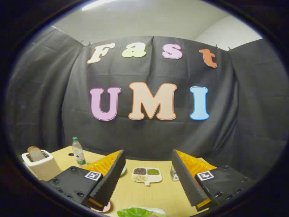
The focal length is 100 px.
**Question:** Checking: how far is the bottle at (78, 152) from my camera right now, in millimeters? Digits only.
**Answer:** 405

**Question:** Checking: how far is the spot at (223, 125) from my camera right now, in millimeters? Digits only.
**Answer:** 668

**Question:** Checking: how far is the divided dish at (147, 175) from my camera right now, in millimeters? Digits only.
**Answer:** 421

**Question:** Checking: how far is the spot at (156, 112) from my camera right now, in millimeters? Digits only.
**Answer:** 752

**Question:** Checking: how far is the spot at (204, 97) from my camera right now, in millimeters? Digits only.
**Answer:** 720

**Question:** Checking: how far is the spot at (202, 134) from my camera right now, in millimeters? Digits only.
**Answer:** 685

